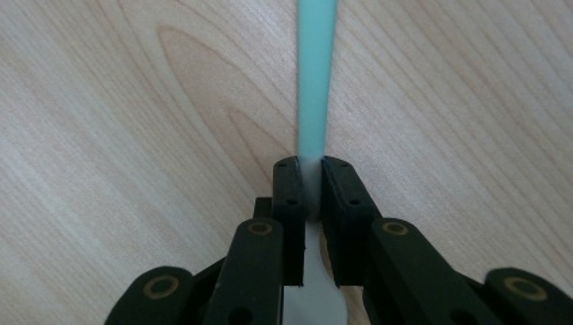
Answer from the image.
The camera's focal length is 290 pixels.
<question>Quick check: how far is the point seen at 318,75 from the surface at 57,125? In centimeters, please.</question>
<answer>It's about 10.3 centimetres.</answer>
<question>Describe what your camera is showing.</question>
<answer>Two black gripper fingers are closed around a long utensil with a teal handle and a pale end, above a light wood-grain surface.</answer>
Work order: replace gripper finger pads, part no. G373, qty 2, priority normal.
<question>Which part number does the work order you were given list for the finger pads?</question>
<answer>The work order lists part number G373.</answer>
<question>Which one is closer up, the surface at 308,35 or the surface at 404,163?</question>
<answer>It's the surface at 308,35.</answer>
<question>How far back from the lens is the point seen at 318,75? In centimeters, please.</question>
<answer>About 9.3 centimetres from the camera.</answer>
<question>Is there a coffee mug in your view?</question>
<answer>No, there is no coffee mug in view.</answer>
<question>Could you estimate how far the surface at 119,58 is from the camera? In centimeters, please.</question>
<answer>11.2 centimetres from the camera.</answer>
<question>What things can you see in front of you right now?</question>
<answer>I can see a teal and whitish utensil, my black gripper fingers, and a light wood-grain surface.</answer>
